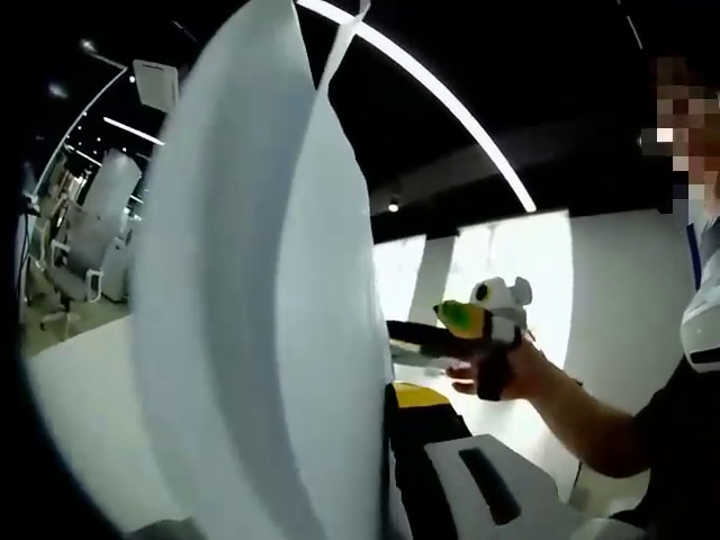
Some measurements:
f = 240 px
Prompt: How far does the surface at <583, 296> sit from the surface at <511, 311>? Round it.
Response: roughly 256 centimetres

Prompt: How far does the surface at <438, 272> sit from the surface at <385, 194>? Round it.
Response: roughly 142 centimetres

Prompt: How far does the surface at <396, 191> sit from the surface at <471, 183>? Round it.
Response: roughly 110 centimetres

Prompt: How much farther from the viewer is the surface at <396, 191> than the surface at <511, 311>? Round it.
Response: roughly 301 centimetres

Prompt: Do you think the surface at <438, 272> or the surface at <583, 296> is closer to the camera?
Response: the surface at <583, 296>

